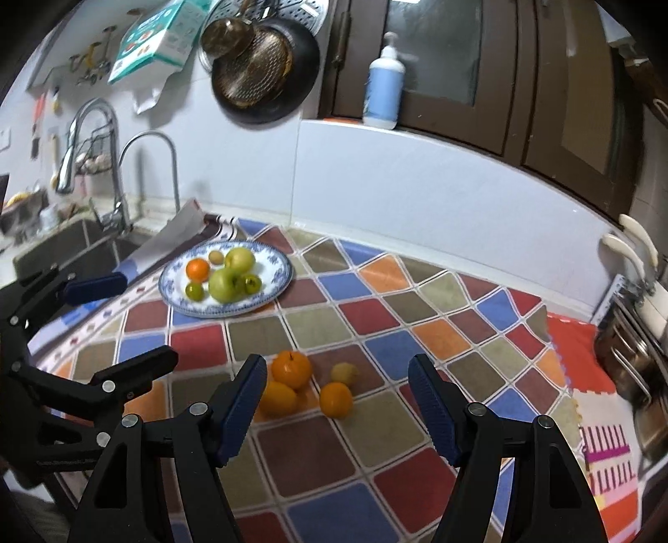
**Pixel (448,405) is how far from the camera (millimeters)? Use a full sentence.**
The distance between the lens and pixel (448,405) is 77mm.

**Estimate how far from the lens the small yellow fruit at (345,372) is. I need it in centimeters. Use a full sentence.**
Looking through the camera, the small yellow fruit at (345,372) is about 24.7cm away.

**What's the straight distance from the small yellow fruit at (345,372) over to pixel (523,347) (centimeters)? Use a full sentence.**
A straight line from the small yellow fruit at (345,372) to pixel (523,347) would be 30.9cm long.

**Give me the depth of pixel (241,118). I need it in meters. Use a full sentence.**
From where the picture was taken, pixel (241,118) is about 0.383m away.

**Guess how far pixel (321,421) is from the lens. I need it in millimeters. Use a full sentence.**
Pixel (321,421) sits 220mm from the camera.

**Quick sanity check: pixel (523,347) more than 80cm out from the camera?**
no

